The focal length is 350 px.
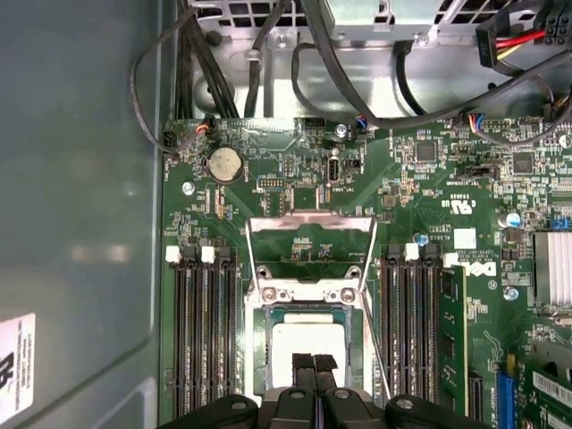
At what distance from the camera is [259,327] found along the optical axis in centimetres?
21.2

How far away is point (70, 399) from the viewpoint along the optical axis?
135 millimetres

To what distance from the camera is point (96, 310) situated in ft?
0.505

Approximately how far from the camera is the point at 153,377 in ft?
0.689

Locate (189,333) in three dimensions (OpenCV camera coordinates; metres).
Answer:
(-0.059, 0.069, 0.213)

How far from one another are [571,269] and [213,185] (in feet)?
0.704

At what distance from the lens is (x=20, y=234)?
11.1cm

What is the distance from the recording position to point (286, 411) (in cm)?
9.4

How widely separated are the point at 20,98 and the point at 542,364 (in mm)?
250

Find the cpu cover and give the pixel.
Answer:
(310, 221)

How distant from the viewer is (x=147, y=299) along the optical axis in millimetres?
205

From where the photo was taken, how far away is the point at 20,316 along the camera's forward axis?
0.111 metres

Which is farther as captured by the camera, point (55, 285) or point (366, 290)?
point (366, 290)

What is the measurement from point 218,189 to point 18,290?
0.408 ft

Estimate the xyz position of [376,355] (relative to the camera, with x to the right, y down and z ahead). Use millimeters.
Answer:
(53, 80, 208)

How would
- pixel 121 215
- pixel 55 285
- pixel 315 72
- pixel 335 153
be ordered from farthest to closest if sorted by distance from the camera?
pixel 315 72, pixel 335 153, pixel 121 215, pixel 55 285

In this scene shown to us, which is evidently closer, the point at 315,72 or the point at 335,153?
the point at 335,153

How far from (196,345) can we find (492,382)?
17.8 cm
